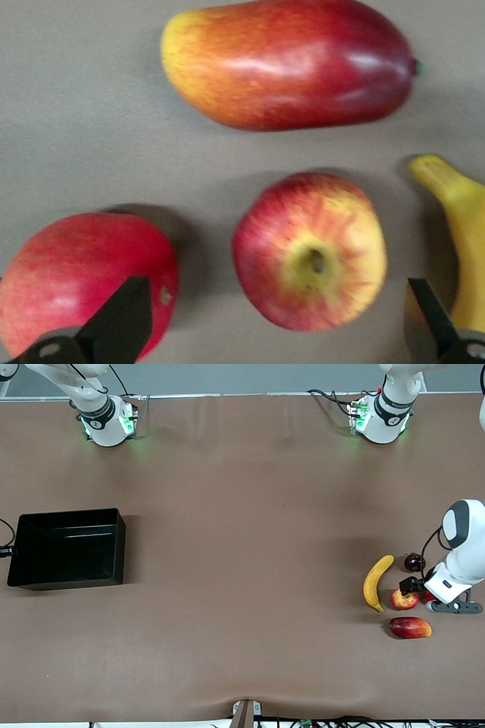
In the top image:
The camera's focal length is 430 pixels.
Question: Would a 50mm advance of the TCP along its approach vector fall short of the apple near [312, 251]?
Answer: No

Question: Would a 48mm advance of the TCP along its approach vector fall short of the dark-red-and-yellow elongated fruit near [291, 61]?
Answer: No

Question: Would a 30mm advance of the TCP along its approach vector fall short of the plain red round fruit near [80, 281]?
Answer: No

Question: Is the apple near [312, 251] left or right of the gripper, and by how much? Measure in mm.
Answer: 13mm to the right

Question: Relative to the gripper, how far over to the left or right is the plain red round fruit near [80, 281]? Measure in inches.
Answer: 3.3in to the left

